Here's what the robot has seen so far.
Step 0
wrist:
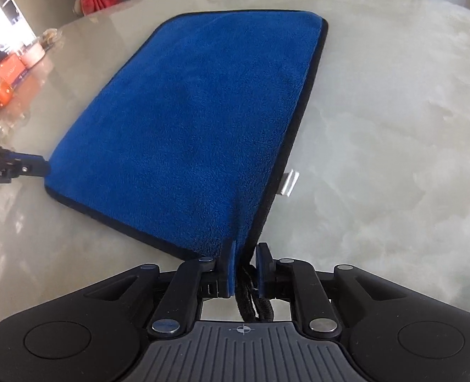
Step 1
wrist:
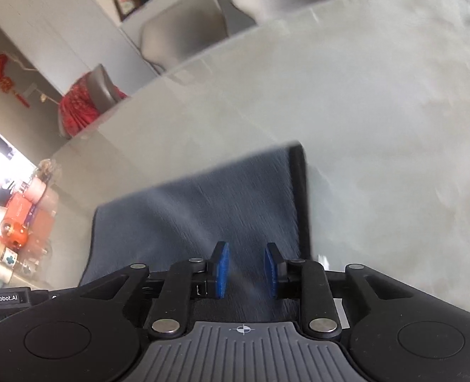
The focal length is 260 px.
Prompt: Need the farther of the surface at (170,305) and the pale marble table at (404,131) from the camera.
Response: the pale marble table at (404,131)

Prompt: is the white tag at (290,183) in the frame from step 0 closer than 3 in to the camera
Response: nope

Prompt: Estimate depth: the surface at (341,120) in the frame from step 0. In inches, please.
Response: 8 in

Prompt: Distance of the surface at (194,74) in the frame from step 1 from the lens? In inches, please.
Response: 20 in

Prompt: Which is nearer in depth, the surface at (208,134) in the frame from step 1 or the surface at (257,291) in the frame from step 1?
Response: the surface at (257,291) in the frame from step 1

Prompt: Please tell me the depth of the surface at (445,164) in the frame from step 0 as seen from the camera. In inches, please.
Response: 7 in

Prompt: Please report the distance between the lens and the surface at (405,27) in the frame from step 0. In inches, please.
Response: 11 in

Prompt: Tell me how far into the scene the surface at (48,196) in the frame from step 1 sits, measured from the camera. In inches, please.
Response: 25 in

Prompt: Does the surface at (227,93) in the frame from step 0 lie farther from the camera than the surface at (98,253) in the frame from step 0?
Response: yep

